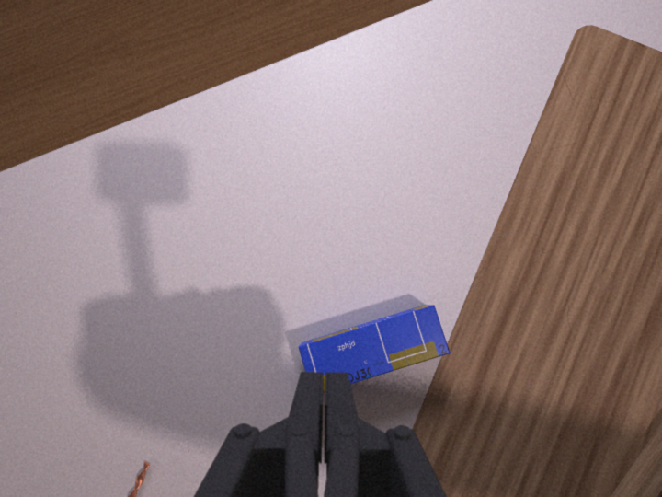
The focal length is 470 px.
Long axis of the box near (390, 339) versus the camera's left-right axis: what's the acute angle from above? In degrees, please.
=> 17°.
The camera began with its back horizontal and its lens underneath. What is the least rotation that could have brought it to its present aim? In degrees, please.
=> 6°.
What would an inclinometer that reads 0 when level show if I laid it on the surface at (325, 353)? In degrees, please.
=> 0°.
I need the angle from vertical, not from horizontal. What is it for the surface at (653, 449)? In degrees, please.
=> 0°.
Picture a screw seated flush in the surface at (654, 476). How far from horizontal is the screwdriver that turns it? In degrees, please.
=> 89°.
